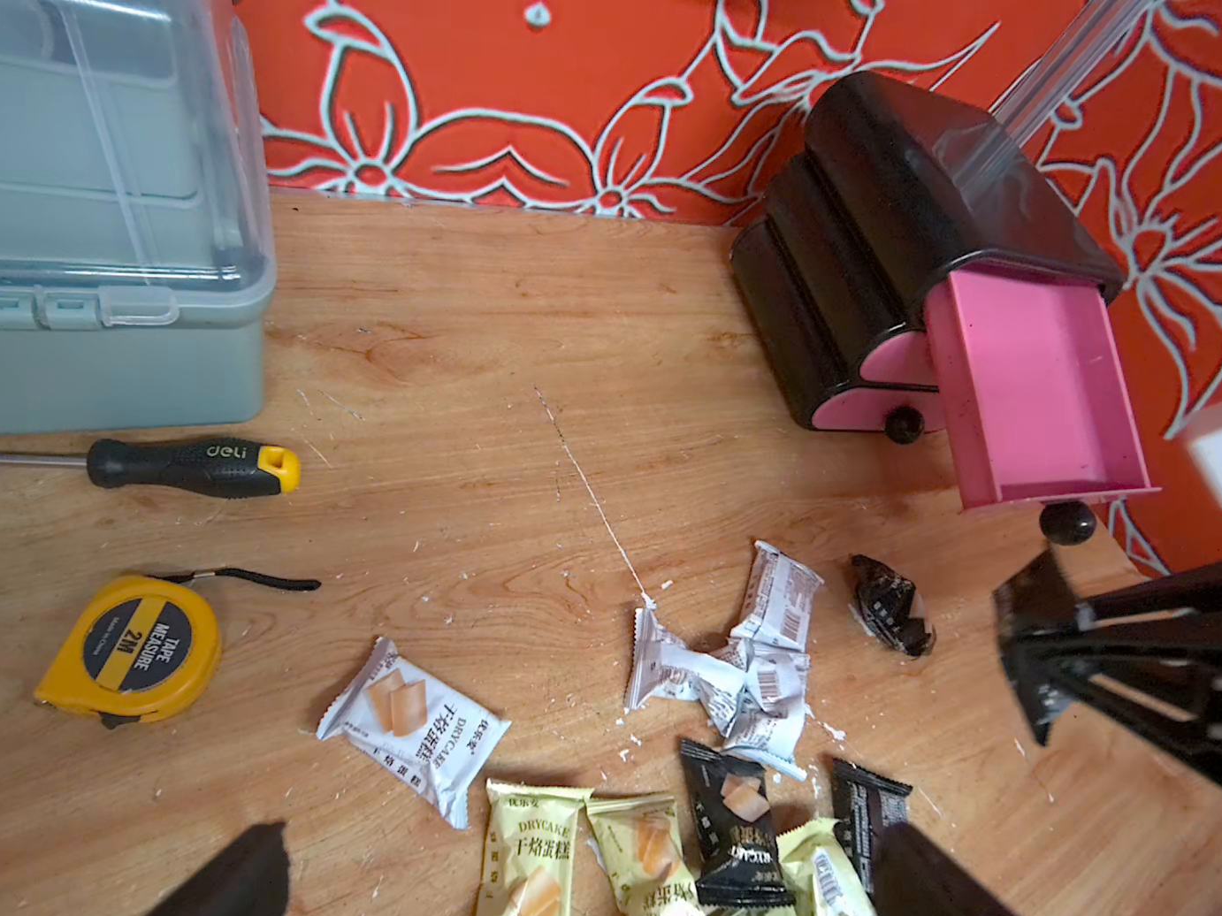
With the black packet at pixel (x=737, y=845) as the goal, is the required motion of the white packet at pixel (x=408, y=720) to the left or to the right in the image? -> Right.
Which way along the image's horizontal axis does the screwdriver at pixel (x=207, y=466) need to go to meet the white packet at pixel (x=408, y=720)? Reply with left or right. -> Right.
Picture-wise, does getting the screwdriver at pixel (x=207, y=466) to the white packet at pixel (x=408, y=720) require moving it down or up? -> Down.
Does the black packet at pixel (x=737, y=845) measure narrower than 10 centimeters? True or false? -> True.
Up or down in the image: which way must the screwdriver at pixel (x=207, y=466) move to reach the black packet at pixel (x=737, y=845)? -> Down.
